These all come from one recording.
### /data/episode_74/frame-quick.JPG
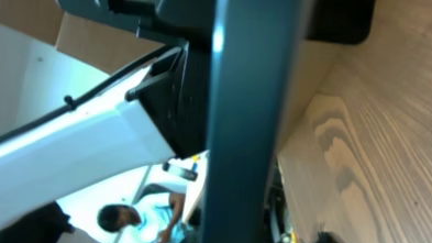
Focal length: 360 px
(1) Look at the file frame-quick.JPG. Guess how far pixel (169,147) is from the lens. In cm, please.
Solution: 24.0 cm
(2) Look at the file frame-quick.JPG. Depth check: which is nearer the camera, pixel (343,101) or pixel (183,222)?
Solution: pixel (343,101)
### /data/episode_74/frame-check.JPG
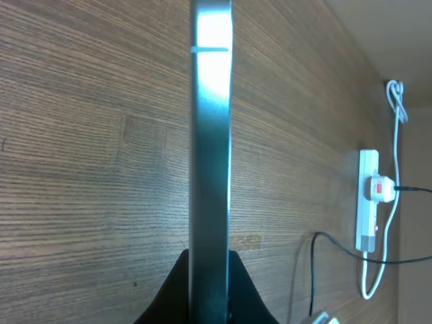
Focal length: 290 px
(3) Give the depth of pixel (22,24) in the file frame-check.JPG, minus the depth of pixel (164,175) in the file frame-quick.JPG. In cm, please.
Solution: -273.0 cm
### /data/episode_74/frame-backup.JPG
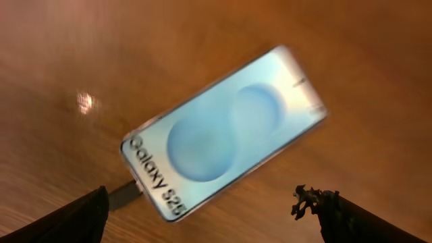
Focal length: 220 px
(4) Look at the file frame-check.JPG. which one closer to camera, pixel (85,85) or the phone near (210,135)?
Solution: the phone near (210,135)
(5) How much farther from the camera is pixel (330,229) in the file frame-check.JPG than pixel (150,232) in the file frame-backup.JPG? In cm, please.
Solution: 32.4 cm
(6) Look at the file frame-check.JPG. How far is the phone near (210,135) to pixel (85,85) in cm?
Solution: 15.8 cm
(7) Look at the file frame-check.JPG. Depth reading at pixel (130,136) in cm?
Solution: 21.0 cm
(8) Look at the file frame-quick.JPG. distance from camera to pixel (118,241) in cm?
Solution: 298.6 cm
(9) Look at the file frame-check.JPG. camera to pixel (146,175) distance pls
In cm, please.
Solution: 21.8 cm
